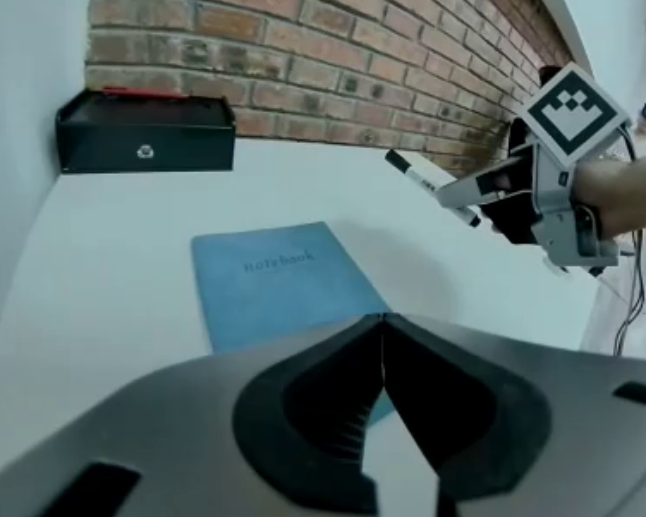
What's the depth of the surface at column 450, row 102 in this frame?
About 25.0 in

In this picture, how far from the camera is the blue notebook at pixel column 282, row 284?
About 9.6 in

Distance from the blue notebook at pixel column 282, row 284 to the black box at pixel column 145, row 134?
About 10.5 in

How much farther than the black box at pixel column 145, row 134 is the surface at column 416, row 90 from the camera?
About 10.6 in

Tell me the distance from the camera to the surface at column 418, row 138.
About 27.0 in

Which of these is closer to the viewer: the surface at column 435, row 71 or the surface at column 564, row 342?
The surface at column 564, row 342

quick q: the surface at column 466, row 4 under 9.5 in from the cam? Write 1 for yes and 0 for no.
0

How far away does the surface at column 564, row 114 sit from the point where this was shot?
About 4.6 in

